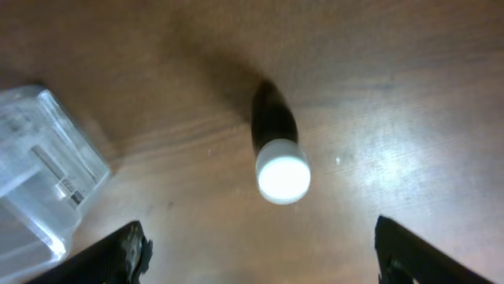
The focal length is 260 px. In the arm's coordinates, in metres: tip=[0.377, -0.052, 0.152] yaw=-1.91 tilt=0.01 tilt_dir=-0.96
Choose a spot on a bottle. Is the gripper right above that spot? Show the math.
Bottle: at (282, 168)
Where the gripper would land: (249, 110)
Gap right in the image ≈ 0.018 m
Gap up in the image ≈ 0.003 m
Image right, in the arm's axes = (cos(yaw), sin(yaw)) = (cos(-1.91), sin(-1.91)) = (-0.333, -0.943)
Image up, in the arm's axes = (-sin(yaw), cos(yaw)) = (0.943, -0.333)
Move = gap right × image right + gap up × image up = 0.018 × (-0.333, -0.943) + 0.003 × (0.943, -0.333) = (-0.003, -0.018) m
Goal = tip + move = (0.377, -0.052) + (-0.003, -0.018) = (0.374, -0.070) m
Length of the move = √((-0.003)² + (-0.018)²) = 0.018 m
Lined up (within 0.02 m)? 0.018 < 0.02, so yes
